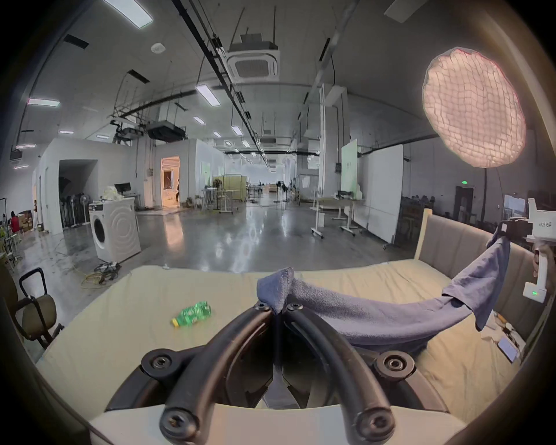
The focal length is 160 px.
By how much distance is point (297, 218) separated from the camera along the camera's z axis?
15.368 feet

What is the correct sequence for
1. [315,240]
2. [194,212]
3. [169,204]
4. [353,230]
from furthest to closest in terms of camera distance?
1. [169,204]
2. [194,212]
3. [353,230]
4. [315,240]

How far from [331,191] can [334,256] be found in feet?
13.459

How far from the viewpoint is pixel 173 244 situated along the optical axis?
2504mm

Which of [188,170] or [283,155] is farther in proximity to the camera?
[283,155]

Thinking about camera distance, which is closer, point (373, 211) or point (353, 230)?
point (373, 211)

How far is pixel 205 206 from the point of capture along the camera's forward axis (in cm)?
593.0

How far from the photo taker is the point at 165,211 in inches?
211.72

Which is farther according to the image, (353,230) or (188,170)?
(188,170)

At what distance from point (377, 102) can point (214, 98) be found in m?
6.834

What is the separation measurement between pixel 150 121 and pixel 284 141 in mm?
6313

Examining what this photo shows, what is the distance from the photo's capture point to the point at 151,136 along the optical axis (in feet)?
15.772

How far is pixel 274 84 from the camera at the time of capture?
502.9cm

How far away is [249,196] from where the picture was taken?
6.847m

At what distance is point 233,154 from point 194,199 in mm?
2603

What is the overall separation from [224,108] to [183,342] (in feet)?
25.193

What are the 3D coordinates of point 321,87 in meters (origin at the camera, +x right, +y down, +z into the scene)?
(1.688, -5.281, 4.869)

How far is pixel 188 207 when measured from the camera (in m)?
6.242

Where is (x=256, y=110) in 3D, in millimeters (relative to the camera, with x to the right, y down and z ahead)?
(-1014, -5181, 6399)

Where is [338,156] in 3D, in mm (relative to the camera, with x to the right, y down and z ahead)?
(2253, -2481, 5579)

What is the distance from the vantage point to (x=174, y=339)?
0.384 meters

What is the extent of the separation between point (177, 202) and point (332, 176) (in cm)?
655.4

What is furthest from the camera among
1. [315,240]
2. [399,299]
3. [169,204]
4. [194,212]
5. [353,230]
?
[169,204]
